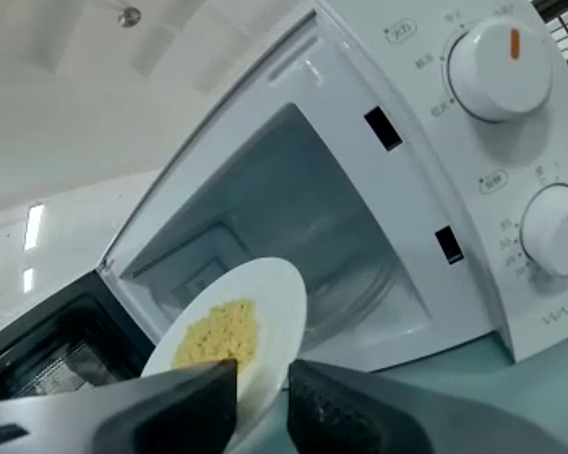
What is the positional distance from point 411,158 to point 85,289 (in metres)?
0.345

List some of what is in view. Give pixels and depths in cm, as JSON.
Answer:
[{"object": "plate", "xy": [281, 292], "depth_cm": 13.6}]

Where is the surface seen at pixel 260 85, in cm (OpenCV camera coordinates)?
(-1.3, -8.7, 13.9)

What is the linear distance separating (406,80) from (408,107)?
0.043 ft

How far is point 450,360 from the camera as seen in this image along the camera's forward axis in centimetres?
16.7

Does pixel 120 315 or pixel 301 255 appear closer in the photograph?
pixel 120 315

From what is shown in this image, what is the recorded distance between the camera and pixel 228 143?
0.523ft

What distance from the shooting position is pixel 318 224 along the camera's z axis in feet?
1.496

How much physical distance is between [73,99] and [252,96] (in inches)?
124.92

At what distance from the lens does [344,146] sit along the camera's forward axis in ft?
0.459

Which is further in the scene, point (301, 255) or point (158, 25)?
point (158, 25)

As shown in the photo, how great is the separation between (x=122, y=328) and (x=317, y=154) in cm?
38.7

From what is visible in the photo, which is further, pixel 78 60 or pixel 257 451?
pixel 78 60

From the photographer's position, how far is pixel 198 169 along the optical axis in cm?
17.3

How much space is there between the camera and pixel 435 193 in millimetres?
130

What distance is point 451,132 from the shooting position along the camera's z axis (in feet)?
0.314

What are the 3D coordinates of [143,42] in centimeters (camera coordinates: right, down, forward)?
(-173.1, -239.4, 242.5)

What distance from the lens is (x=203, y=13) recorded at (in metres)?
2.588
